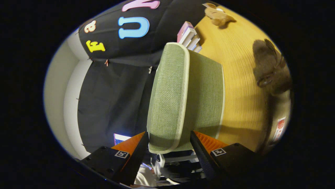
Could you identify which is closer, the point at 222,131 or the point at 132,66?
the point at 222,131

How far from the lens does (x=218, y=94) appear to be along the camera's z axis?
18.3 cm

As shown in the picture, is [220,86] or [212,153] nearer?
[212,153]

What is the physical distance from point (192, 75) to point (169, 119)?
0.351ft

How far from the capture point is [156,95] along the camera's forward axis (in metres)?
0.134

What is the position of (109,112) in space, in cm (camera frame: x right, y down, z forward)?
(-76.2, 21.7, 87.5)

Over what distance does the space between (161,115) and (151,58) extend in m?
1.041

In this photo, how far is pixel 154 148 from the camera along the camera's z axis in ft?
0.409

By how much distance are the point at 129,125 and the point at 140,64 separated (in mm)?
898

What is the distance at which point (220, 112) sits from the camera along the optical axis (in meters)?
0.180

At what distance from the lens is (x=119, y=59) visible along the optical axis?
94.8 centimetres

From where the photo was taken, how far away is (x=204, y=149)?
7.8cm

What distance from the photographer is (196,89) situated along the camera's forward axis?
0.165m

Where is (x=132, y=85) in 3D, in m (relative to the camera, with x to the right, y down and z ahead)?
(-0.471, -0.188, 1.000)

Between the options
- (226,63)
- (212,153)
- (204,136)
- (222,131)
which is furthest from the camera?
(226,63)

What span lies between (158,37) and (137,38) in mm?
219

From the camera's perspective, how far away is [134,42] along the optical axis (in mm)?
652
